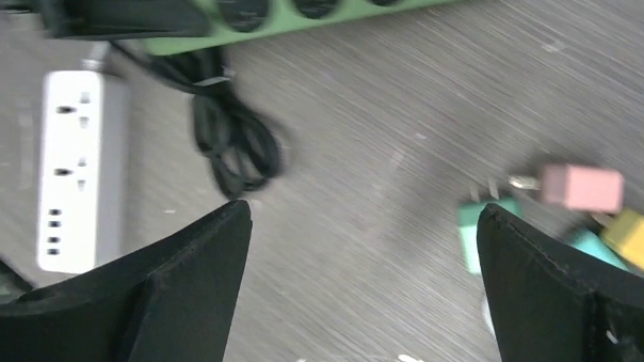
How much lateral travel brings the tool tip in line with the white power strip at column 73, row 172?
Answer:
left by 22.8 cm
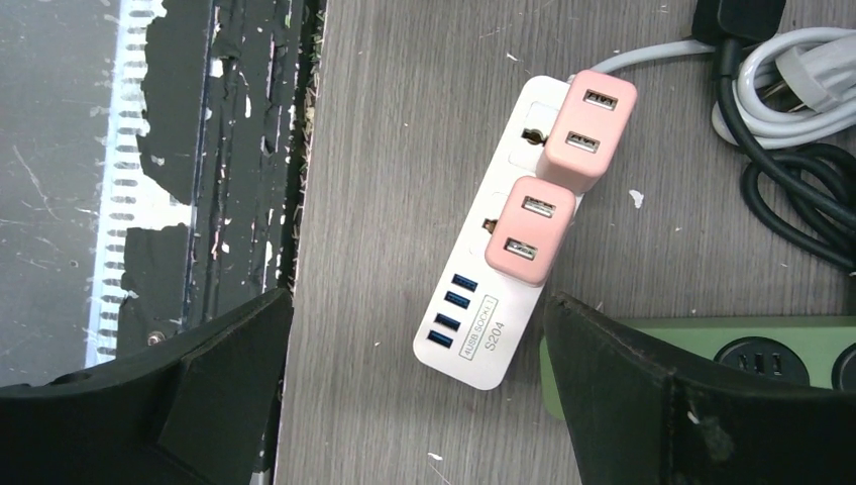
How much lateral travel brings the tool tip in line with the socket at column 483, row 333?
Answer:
right by 3.3 cm
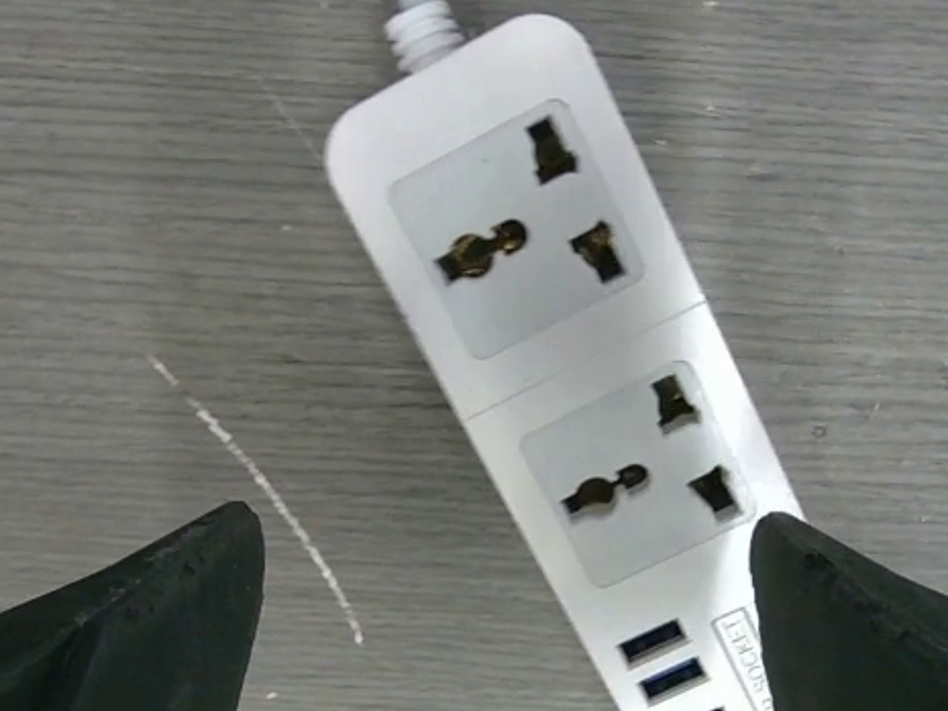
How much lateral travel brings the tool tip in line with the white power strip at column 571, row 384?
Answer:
right by 1.2 cm
